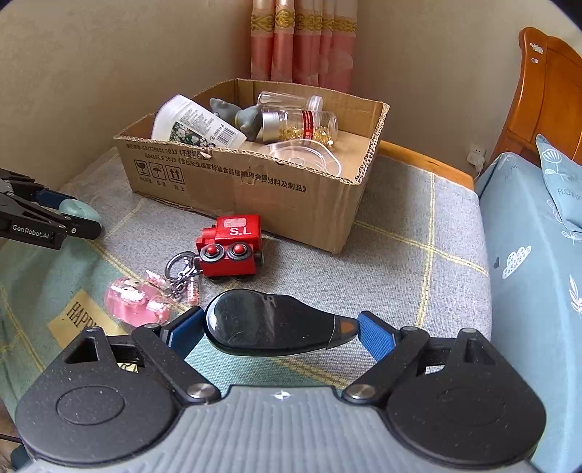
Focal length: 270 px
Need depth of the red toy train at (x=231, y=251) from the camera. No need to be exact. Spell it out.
Eight inches.
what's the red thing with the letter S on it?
It's a small red toy that looks like a train engine or vehicle, with black wheels.
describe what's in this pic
A gripper with blue-lined fingers is at a shiny black oval object on a cloth-covered table, with a red toy, a pink charm and an open cardboard box of items behind it, and a bed off to the right.
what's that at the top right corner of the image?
It's the orange-brown wooden headboard of a bed.
